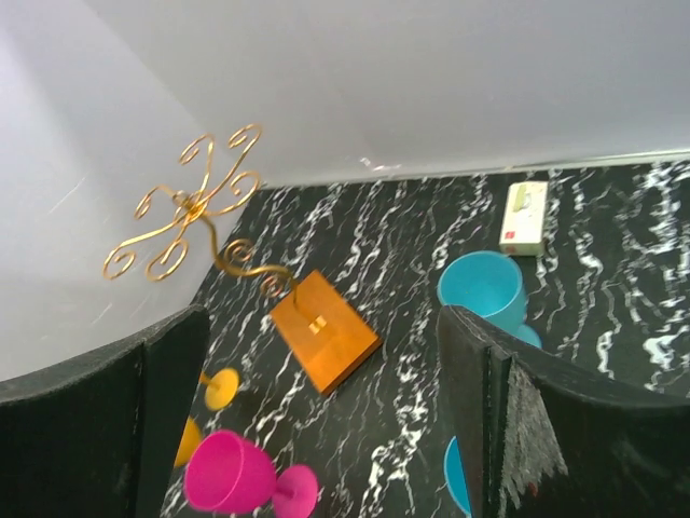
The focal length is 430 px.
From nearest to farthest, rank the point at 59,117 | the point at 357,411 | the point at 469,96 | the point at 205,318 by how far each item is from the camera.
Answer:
the point at 205,318 < the point at 357,411 < the point at 469,96 < the point at 59,117

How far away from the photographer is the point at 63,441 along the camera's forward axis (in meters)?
0.07

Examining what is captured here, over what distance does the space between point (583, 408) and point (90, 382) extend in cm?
8.4

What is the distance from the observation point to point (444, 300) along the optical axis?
465 millimetres

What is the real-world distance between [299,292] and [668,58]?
24.73 inches

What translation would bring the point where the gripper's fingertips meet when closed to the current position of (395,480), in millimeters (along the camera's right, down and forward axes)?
(70, 257, 382)

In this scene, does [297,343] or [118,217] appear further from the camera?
[118,217]

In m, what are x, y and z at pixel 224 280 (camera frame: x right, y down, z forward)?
(-0.270, 0.038, 0.946)

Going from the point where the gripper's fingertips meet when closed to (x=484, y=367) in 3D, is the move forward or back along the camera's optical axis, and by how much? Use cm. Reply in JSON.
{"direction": "back", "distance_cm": 4.8}

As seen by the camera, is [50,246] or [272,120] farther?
[272,120]

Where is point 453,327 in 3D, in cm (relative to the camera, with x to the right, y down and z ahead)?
(3.2, 1.9, 12.8)

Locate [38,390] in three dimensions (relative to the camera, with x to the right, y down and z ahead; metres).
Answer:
(-0.052, 0.022, 0.071)

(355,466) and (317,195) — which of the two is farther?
(317,195)

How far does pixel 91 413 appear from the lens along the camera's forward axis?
7.7 centimetres

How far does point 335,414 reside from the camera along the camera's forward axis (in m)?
0.62

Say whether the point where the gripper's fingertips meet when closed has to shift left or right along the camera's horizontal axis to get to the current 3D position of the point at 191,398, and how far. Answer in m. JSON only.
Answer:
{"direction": "left", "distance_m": 0.039}

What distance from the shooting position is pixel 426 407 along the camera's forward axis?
56.5 cm

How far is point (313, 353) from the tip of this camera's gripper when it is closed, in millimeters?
549

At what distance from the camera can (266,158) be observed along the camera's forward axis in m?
1.01

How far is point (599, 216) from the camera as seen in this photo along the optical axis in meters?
0.59

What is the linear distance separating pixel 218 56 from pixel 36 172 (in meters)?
0.39

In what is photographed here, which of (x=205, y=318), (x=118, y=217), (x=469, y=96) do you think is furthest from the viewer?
(x=118, y=217)

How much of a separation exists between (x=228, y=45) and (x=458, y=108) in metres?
0.43

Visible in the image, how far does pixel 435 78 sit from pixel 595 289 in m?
0.39

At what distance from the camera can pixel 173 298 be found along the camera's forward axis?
0.96m

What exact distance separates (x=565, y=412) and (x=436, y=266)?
0.63 meters

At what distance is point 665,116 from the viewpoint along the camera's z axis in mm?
576
